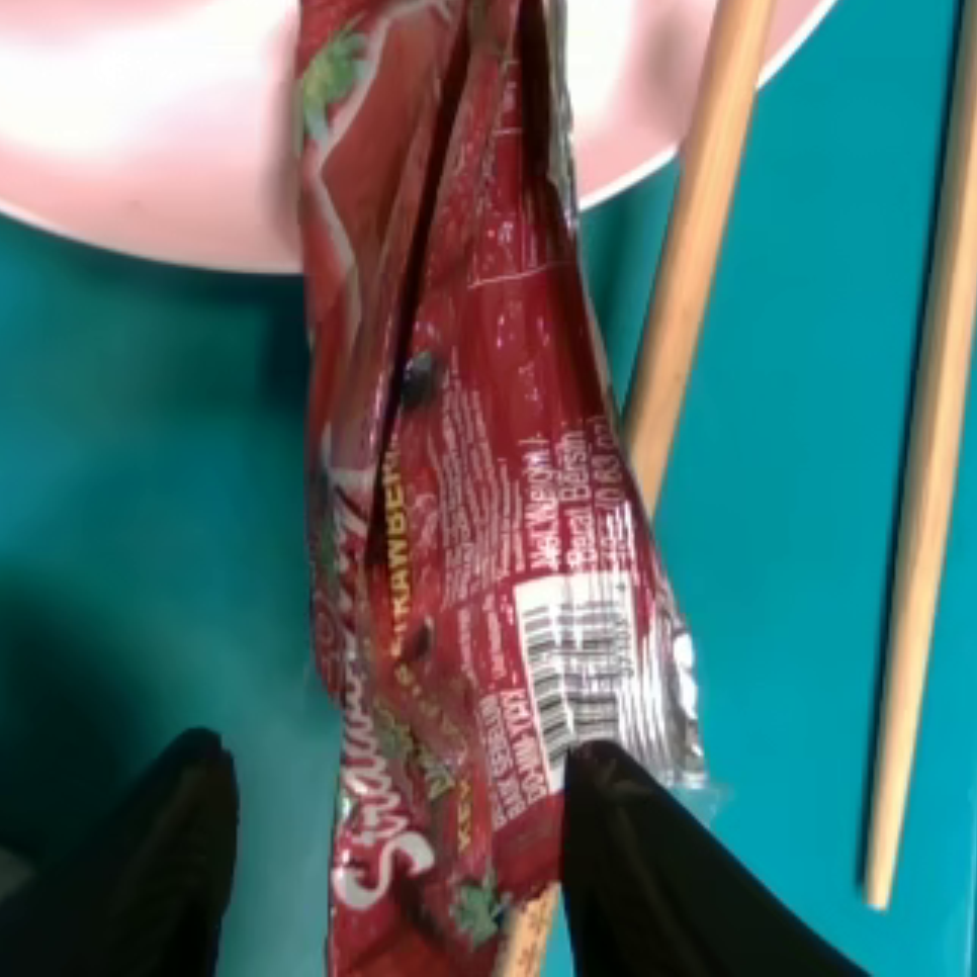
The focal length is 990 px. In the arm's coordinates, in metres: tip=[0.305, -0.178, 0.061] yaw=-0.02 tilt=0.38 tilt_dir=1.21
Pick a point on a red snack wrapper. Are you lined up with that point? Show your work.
Red snack wrapper: at (499, 626)
Where the gripper would land: (379, 729)
Offset right in the image ≈ 0.018 m
Offset up in the image ≈ 0.005 m
Image right, in the arm's axes = (cos(yaw), sin(yaw)) = (cos(-0.02), sin(-0.02)) = (1.000, -0.020)
Image up, in the arm's axes = (-sin(yaw), cos(yaw)) = (0.020, 1.000)
Move = offset right · image right + offset up · image up = 0.018 · (1.000, -0.020) + 0.005 · (0.020, 1.000) = (0.018, 0.005) m
Goal = tip + move = (0.305, -0.178) + (0.018, 0.005) = (0.323, -0.173) m
Length of the move = √(0.018² + 0.005²) = 0.019 m
Lined up (within 0.02 m)? 0.019 < 0.02, so yes
